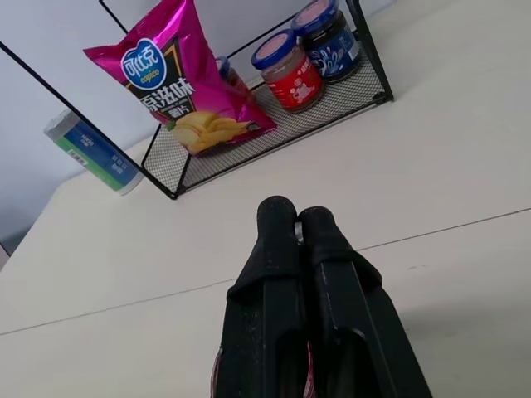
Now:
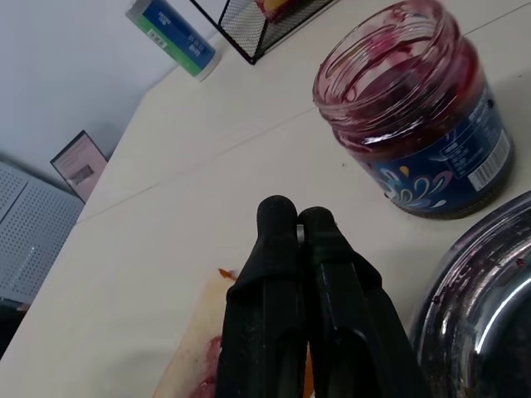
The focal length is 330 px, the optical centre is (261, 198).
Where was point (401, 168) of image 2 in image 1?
out of view
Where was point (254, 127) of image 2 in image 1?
[172, 281]
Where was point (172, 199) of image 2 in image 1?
[79, 350]
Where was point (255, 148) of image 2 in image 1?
[172, 310]
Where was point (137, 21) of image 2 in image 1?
[57, 141]
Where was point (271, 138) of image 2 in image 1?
[188, 304]
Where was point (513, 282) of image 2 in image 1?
out of view
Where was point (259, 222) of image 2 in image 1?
on the gripper
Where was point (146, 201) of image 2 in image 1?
[48, 343]
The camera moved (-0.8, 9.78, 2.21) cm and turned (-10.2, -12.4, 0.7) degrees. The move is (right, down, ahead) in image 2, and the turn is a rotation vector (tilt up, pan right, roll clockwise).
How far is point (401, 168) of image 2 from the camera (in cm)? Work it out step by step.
In image 1: out of view, so can't triangulate
Depth ≈ 13.6 cm
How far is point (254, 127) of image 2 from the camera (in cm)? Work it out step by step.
In image 1: (172, 281)
Lens distortion: small
Without the rotation = (172, 281) rotated by (10.2, 12.4, -0.7) degrees = (248, 219)
Parallax in y = 219 - 127 = 92 px
Pixels from centre = 219 - 198 = 21 px
Depth = (focal length * move down - pixels from centre * move ahead) / parallax = (330 * 9.78 - 21 * 2.21) / 92 = (3227.4 - 46.41) / 92 = 3180.99 / 92 = 34.6 cm
